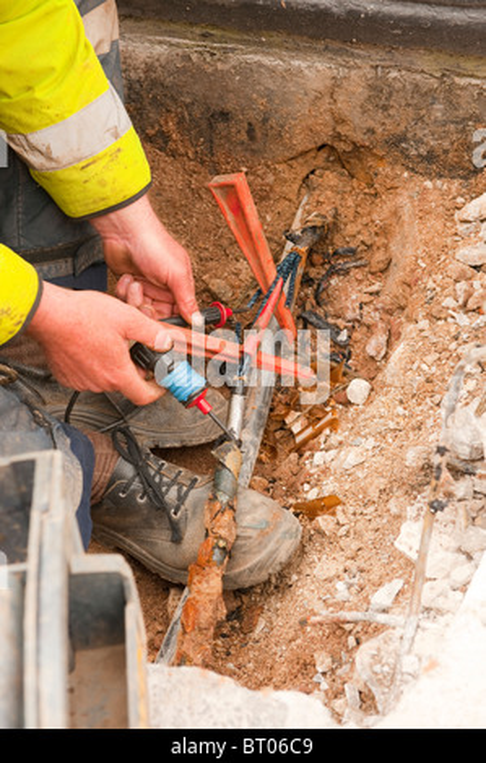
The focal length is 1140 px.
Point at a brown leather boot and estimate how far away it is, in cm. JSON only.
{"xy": [177, 521], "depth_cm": 150.9}
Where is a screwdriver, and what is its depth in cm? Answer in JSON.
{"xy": [177, 380], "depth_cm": 138.9}
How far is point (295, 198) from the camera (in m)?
1.804
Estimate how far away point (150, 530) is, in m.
1.521
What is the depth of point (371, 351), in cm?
165.9
